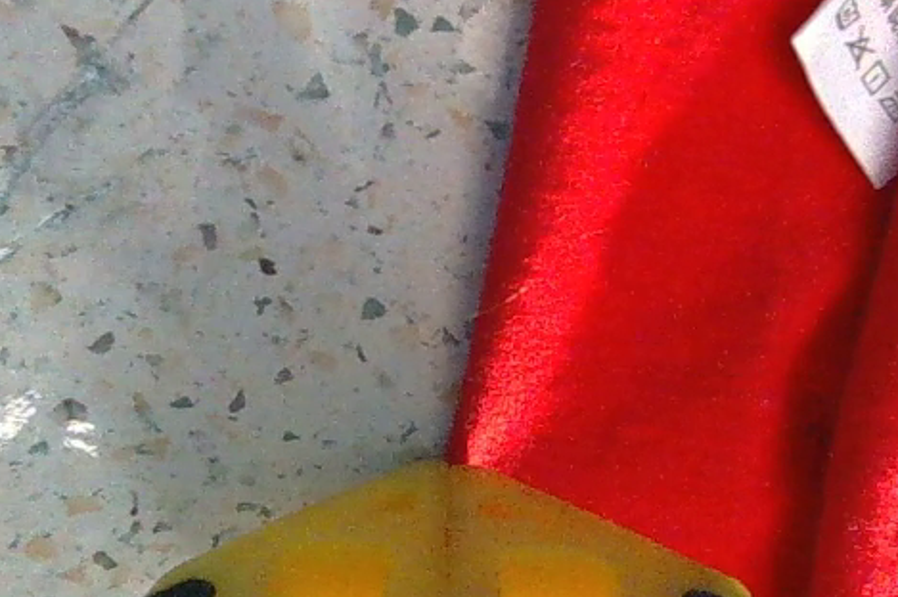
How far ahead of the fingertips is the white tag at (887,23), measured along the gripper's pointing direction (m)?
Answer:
0.020 metres
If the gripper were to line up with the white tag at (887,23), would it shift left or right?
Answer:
Right
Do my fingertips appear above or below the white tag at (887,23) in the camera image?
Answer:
Below
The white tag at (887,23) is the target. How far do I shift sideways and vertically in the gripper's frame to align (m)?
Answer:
Right 0.050 metres, up 0.056 metres
